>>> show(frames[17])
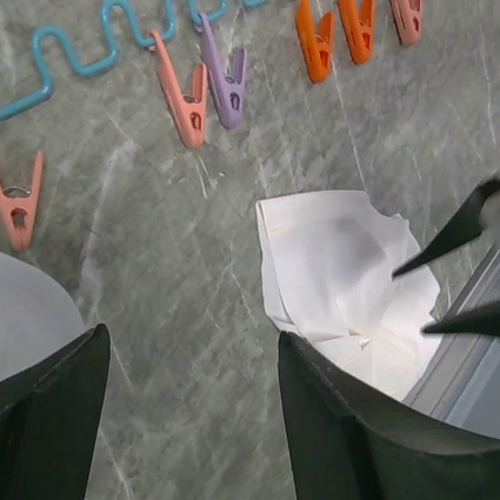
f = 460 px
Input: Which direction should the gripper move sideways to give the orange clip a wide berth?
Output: Left
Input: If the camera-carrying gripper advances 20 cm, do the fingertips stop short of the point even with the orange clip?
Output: Yes
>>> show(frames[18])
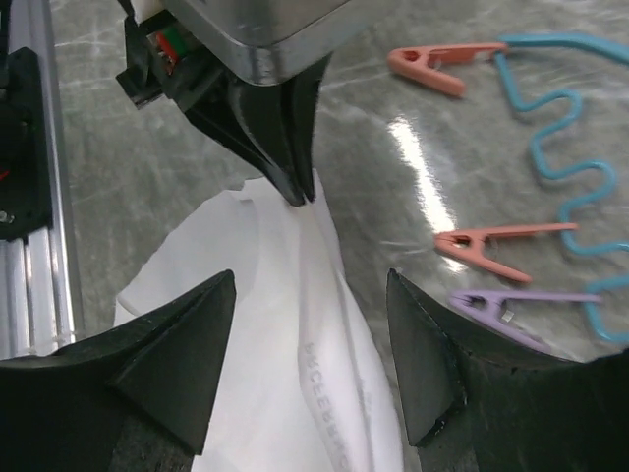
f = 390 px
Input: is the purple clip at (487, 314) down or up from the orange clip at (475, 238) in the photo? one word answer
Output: Down
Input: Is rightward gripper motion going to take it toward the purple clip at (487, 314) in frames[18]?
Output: Yes
